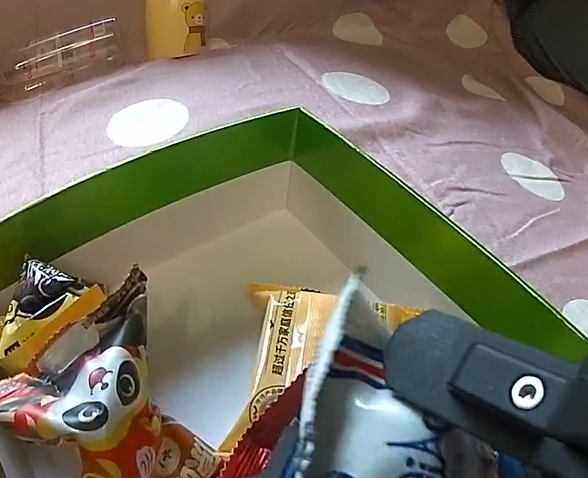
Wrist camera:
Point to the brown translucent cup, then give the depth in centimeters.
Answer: This image doesn't seem to have a brown translucent cup in it.
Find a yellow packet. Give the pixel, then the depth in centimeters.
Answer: (291,352), 17.5 cm
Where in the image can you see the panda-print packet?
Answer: (109,426)
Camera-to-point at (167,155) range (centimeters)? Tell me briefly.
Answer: Somewhere near 21.2 cm.
